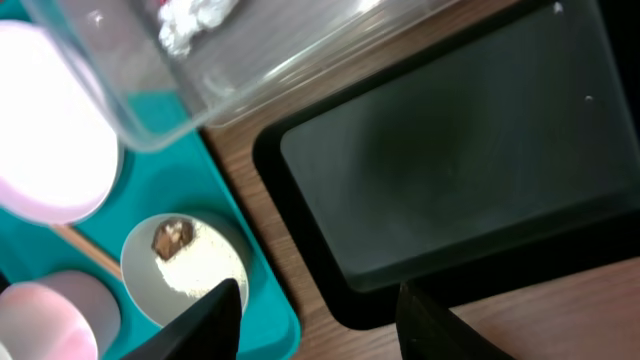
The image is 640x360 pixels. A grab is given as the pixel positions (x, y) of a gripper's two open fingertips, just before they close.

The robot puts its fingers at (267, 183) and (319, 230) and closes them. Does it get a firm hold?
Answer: No

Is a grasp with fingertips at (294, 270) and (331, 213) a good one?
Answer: Yes

